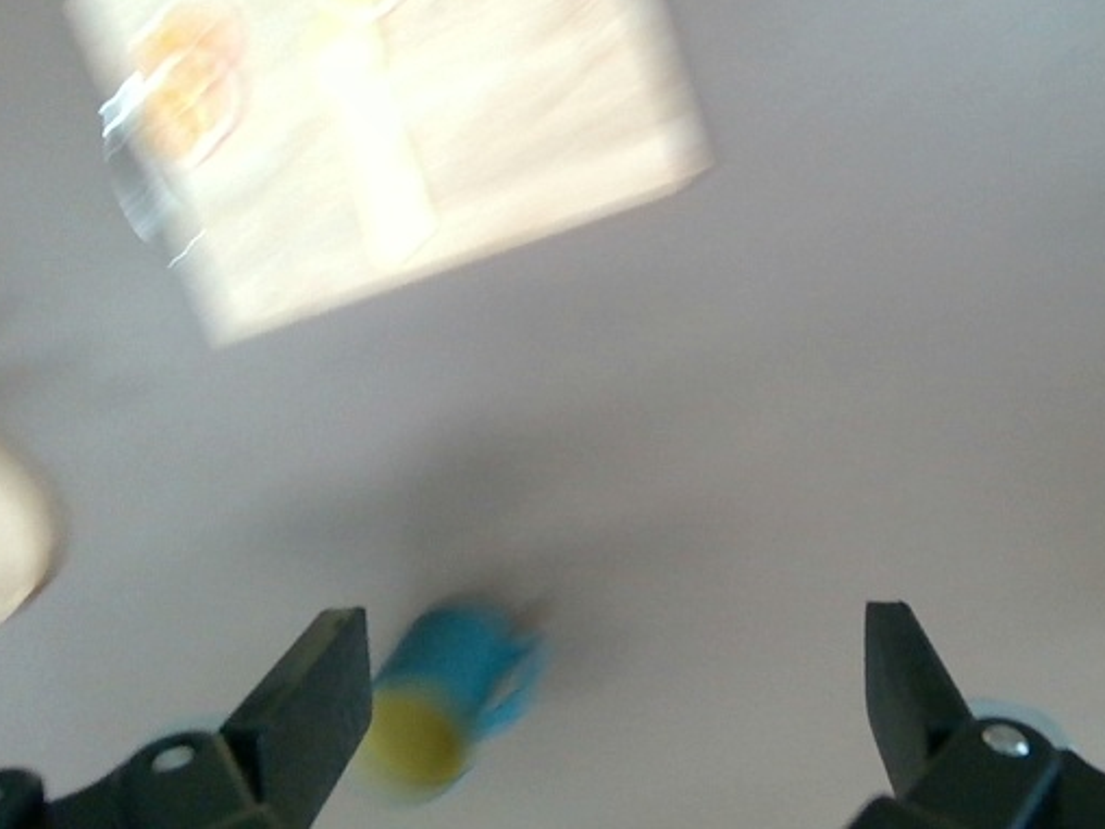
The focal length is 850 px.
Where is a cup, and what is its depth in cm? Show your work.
Position in the image: (457, 682)
Endpoints: (389, 660), (492, 733)
Apparent size = sqrt((492 - 389)^2 + (733 - 660)^2) = 126 px
Actual size ≈ 8.0 cm
Depth = focal length * actual size / apparent size = 850 * 8.0 / 126 = 54.0 cm
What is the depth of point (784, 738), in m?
0.589
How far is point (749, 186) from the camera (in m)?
0.521
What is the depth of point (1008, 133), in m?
0.504
